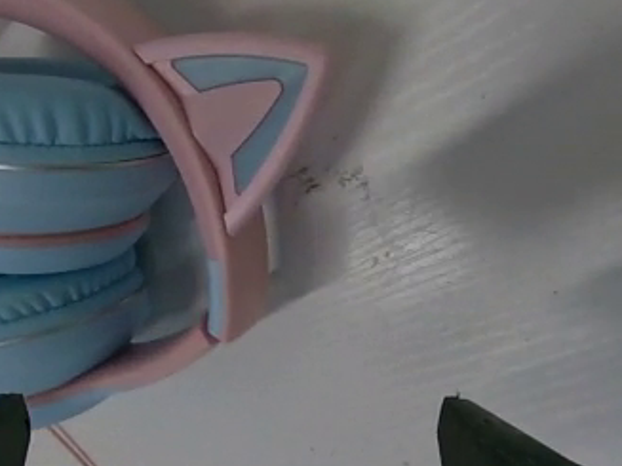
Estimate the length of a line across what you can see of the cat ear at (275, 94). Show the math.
True size: about 3.6 cm
Edge pixels: (195, 135), (324, 70)
Apparent size = sqrt((324 - 195)^2 + (135 - 70)^2) = 144 px
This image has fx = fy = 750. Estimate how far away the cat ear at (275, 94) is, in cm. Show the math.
Depth = focal length * true size / apparent size = 750 * 3.6 / 144 = 18.8 cm
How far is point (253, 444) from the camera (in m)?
0.26
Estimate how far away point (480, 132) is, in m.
0.18
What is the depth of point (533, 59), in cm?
17.0
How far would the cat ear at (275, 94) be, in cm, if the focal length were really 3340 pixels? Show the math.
Depth = focal length * true size / apparent size = 3340 * 3.6 / 144 = 83.5 cm
